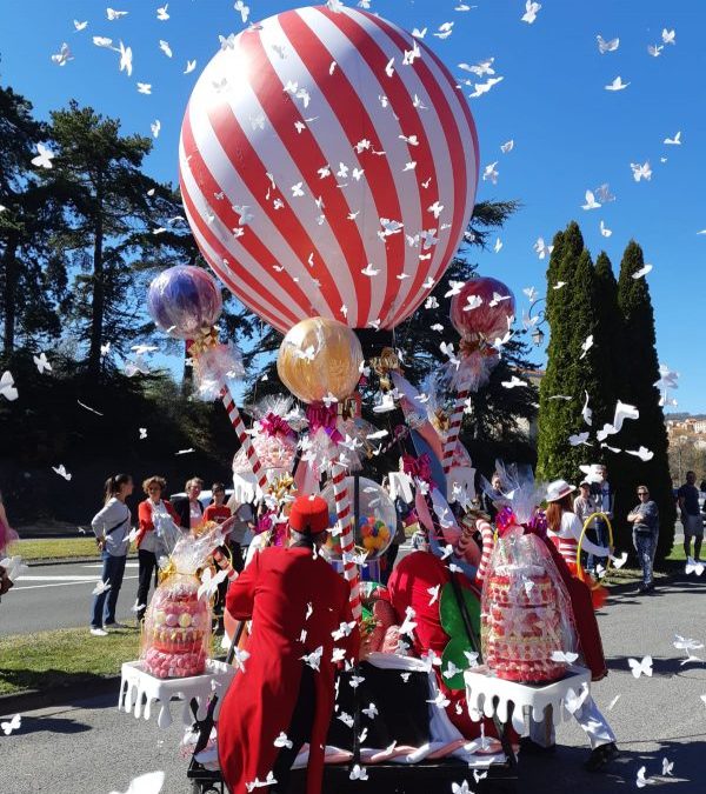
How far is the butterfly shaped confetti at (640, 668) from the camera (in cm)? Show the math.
Endpoints: (628, 664), (653, 664)
Actual size ≈ 13.0 cm
Size in pixels = 653 − 628 = 25 px
Focal length ≈ 780 px
Depth = focal length × actual size ÷ size in pixels = 780 × 13.0 ÷ 25 = 405.6 cm
